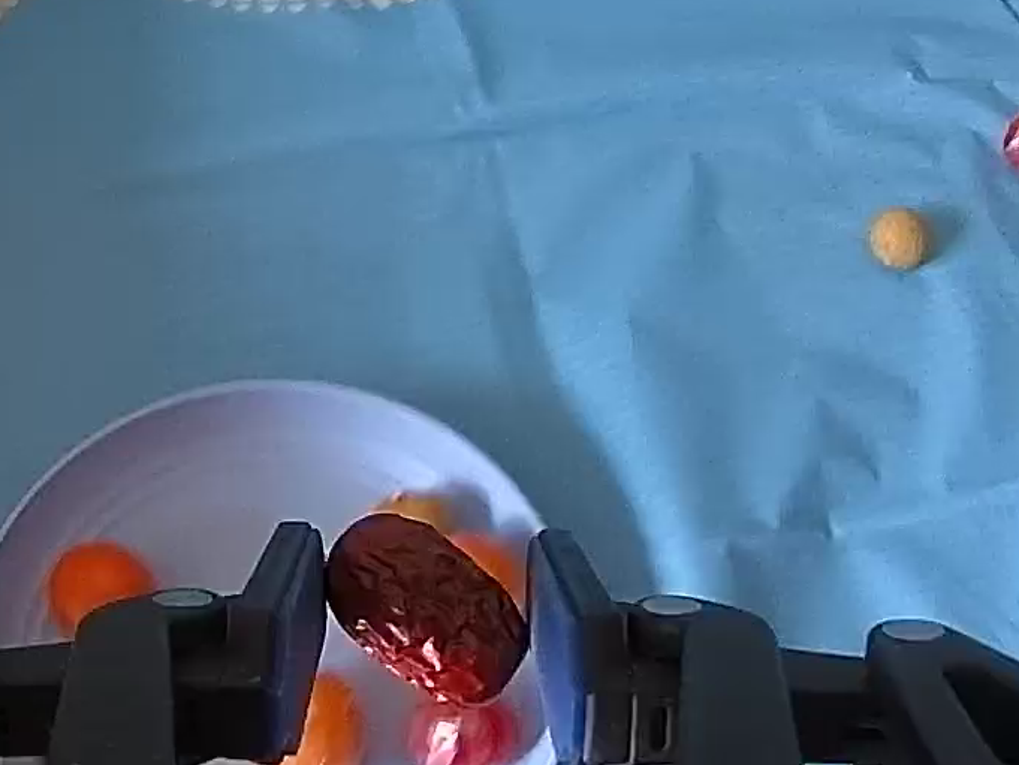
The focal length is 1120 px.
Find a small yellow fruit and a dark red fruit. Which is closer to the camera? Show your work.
Small yellow fruit: pixel (900, 232), depth ≈ 43.6 cm
Dark red fruit: pixel (409, 596), depth ≈ 13.6 cm
Depths: 13.6 < 43.6
Closer to the camera: dark red fruit
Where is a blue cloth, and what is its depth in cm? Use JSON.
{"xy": [567, 205], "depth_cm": 47.3}
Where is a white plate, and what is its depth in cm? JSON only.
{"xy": [193, 482], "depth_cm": 37.8}
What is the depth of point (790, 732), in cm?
7.9
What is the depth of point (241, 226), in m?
0.467
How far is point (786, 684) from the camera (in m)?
0.094
